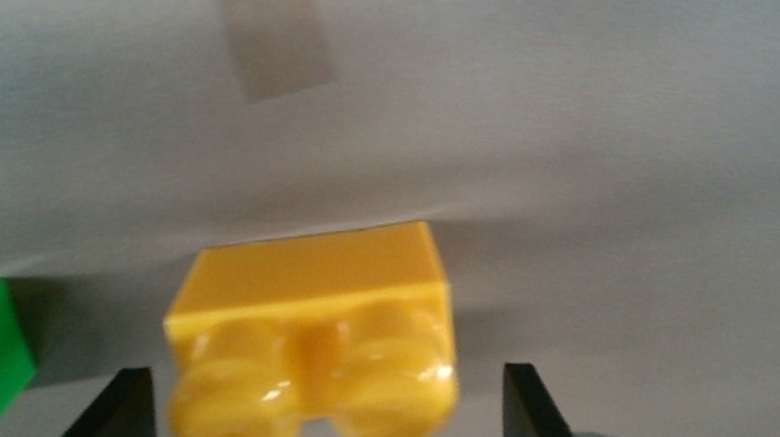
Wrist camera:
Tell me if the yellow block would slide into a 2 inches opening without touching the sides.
nope

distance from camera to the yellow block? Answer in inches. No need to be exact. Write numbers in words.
five inches

